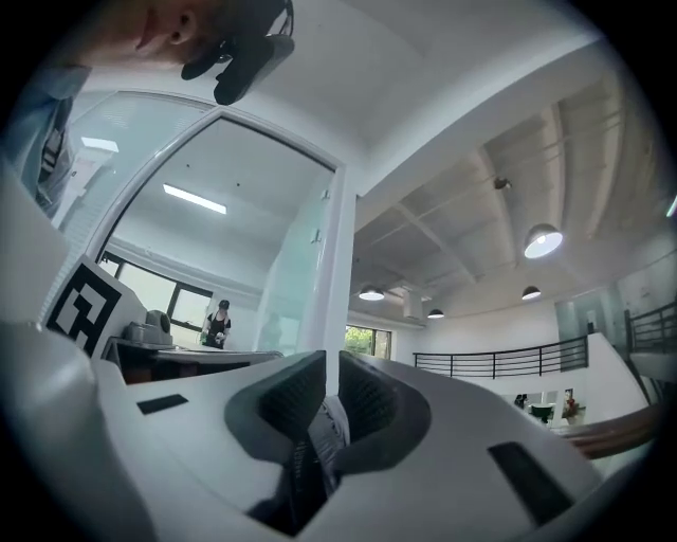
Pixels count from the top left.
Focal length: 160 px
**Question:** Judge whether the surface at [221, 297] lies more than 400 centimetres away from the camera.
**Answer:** No

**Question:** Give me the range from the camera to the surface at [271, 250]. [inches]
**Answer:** 135.5 inches

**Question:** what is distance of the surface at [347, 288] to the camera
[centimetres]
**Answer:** 73.0 centimetres

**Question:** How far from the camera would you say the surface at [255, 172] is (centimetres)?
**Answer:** 206.9 centimetres

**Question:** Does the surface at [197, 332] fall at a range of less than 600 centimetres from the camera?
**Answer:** Yes

